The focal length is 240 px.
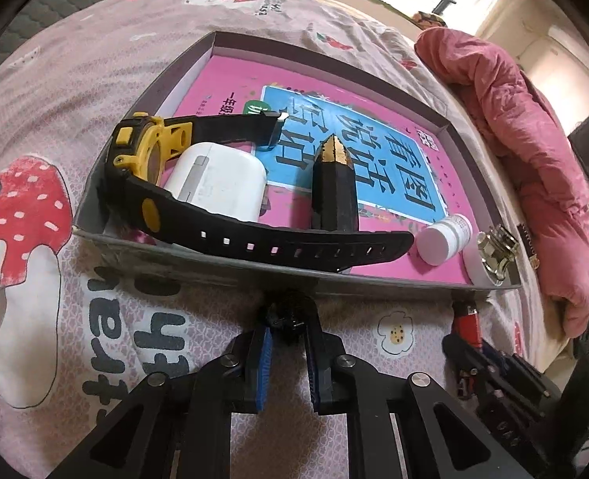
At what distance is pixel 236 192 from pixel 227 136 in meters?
0.05

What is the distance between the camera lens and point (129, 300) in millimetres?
83

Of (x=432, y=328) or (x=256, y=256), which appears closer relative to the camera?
(x=256, y=256)

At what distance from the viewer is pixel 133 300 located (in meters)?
0.08

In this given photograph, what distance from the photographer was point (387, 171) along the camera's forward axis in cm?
17.5

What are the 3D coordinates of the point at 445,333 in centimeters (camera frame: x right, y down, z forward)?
(11.2, 6.8, 14.4)

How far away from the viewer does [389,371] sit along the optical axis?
0.12 meters

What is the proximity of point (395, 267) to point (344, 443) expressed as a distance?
4.10 inches

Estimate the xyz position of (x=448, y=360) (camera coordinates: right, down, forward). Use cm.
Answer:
(11.5, 8.7, 13.5)

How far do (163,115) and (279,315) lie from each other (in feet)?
0.44

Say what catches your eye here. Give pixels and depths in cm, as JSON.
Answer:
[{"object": "small black clip", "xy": [285, 316], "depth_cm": 10.4}]

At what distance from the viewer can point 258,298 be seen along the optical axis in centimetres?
10.9

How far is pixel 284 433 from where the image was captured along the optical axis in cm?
8.3

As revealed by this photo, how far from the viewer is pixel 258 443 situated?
77 mm

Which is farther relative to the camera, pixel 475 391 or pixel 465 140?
pixel 465 140

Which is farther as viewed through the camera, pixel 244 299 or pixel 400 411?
pixel 244 299

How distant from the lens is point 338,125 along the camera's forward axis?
18.0 centimetres

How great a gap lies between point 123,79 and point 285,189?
0.555 ft
